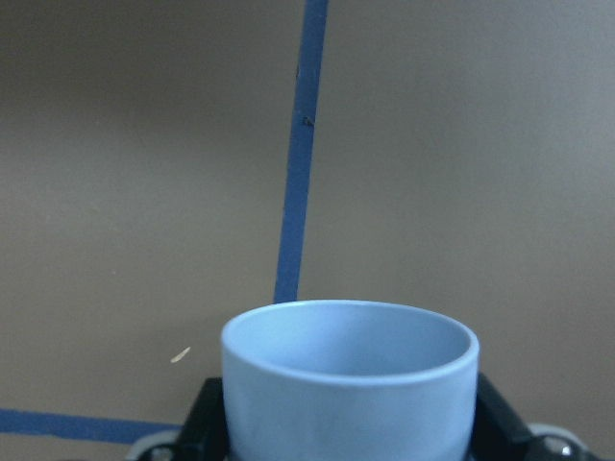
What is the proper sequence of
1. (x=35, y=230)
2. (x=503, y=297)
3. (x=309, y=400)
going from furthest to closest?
(x=503, y=297), (x=35, y=230), (x=309, y=400)

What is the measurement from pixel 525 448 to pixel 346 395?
4.3cm

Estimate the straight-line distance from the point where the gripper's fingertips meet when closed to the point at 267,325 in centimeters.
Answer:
3.6

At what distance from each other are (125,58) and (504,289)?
0.197 metres

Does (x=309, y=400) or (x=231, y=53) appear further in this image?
(x=231, y=53)

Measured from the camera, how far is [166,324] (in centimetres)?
19.1

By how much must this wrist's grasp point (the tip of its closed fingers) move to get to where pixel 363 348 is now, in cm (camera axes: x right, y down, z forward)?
(0.8, -1.6, 0.2)

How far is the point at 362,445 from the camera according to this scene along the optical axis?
10.2 centimetres

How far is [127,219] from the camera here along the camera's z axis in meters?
0.190

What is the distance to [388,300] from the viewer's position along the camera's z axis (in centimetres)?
20.1

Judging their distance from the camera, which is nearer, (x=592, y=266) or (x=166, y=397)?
(x=166, y=397)

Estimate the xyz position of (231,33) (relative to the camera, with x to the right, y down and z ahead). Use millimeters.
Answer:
(-34, -87, 195)

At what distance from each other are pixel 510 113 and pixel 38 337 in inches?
9.07

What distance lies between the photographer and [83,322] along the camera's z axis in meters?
0.187

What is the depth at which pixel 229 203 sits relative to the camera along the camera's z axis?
194 mm

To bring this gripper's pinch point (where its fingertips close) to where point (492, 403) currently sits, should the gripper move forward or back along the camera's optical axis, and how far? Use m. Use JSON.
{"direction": "back", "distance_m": 0.039}

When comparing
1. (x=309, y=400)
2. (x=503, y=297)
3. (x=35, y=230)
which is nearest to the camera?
(x=309, y=400)

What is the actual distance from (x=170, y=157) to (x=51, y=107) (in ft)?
0.175

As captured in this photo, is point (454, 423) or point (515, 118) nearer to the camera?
point (454, 423)

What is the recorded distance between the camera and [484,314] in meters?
0.205

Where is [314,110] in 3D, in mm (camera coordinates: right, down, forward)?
(3, -54, 198)

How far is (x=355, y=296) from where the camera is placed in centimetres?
19.9

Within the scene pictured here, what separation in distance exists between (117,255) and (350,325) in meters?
0.102

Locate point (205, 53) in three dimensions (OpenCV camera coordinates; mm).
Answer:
(-45, -78, 194)

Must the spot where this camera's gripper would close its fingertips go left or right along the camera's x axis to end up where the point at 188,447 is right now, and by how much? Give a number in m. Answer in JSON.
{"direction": "left", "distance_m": 0.040}

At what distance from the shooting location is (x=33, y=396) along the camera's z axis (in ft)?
0.607

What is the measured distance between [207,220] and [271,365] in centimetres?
9.7
